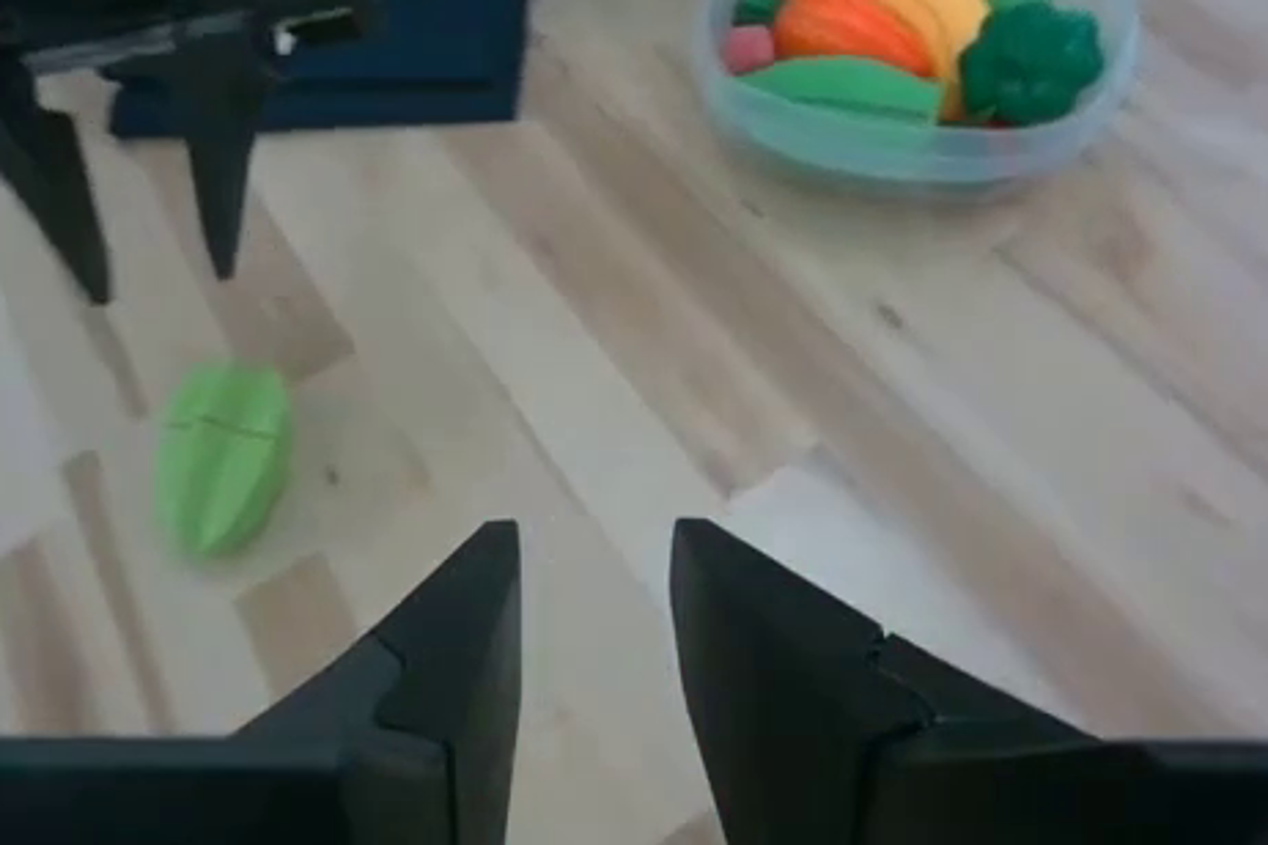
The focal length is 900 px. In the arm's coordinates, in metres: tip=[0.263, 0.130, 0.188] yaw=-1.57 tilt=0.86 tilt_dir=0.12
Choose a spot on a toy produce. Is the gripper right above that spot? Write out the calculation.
Toy produce: at (830, 23)
Spot straight below the gripper: (637, 754)
Gap right in the image ≈ 0.101 m
Gap up in the image ≈ 0.291 m
Image right, in the arm's axes = (cos(yaw), sin(yaw)) = (cos(-1.57), sin(-1.57)) = (0.001, -1.000)
Image up, in the arm's axes = (-sin(yaw), cos(yaw)) = (1.000, 0.001)
Move = gap right * image right + gap up * image up = 0.101 * (0.001, -1.000) + 0.291 * (1.000, 0.001) = (0.291, -0.101) m
Target = tip + move = (0.263, 0.130) + (0.291, -0.101) = (0.554, 0.029) m
Length of the move = sqrt(0.291^2 + (-0.101)^2) = 0.308 m
Lined up (within 0.02 m)? 0.308 >= 0.02, so no
